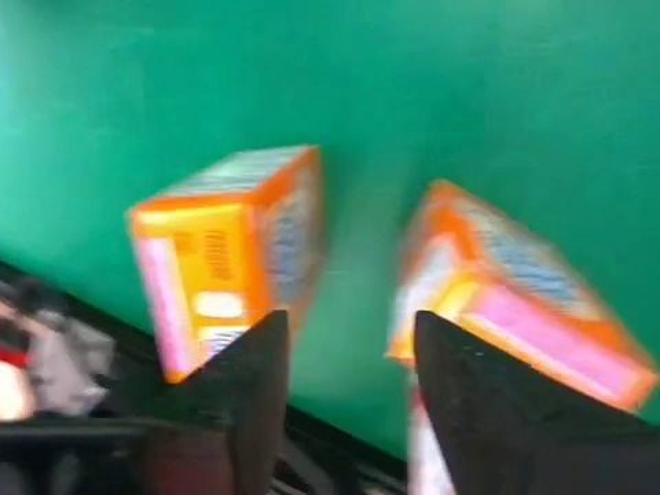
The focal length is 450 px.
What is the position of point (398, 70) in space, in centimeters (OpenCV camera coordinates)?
(3.5, -9.2, 23.4)

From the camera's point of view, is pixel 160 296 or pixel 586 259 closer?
pixel 160 296

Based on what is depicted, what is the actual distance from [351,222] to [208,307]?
136 mm

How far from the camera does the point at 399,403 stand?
31.7cm

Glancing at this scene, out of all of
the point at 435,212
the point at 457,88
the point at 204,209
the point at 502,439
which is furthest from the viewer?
the point at 457,88

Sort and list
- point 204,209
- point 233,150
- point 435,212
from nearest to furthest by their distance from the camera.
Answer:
point 204,209
point 435,212
point 233,150

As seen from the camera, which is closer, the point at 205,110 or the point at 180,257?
the point at 180,257

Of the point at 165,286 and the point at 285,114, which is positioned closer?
the point at 165,286

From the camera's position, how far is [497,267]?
0.154 m

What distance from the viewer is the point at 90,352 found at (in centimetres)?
29.9

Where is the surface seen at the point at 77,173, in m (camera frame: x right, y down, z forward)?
(-0.161, -0.047, 0.275)

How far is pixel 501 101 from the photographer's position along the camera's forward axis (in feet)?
0.768

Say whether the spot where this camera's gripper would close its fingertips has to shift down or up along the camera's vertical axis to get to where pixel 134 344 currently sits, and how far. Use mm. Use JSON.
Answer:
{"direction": "down", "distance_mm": 48}

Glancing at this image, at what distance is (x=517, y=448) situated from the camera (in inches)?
2.46

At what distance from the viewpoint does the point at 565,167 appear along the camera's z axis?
0.243 metres

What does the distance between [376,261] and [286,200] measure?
4.29 inches

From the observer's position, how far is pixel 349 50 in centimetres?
23.3

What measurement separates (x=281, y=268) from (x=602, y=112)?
184 millimetres

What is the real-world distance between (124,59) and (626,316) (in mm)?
330

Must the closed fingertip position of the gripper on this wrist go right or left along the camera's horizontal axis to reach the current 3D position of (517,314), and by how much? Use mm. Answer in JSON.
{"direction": "right", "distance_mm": 53}

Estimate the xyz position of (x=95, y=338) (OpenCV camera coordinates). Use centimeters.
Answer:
(-16.2, 6.3, 29.9)

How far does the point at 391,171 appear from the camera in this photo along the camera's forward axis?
25.4cm

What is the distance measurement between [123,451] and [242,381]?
34mm

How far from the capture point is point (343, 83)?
0.785 feet

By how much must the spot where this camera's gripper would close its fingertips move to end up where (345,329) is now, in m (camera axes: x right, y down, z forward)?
(0.005, 0.034, 0.188)

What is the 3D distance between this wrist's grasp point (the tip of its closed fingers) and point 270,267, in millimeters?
56

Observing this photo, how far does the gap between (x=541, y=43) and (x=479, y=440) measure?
214 millimetres
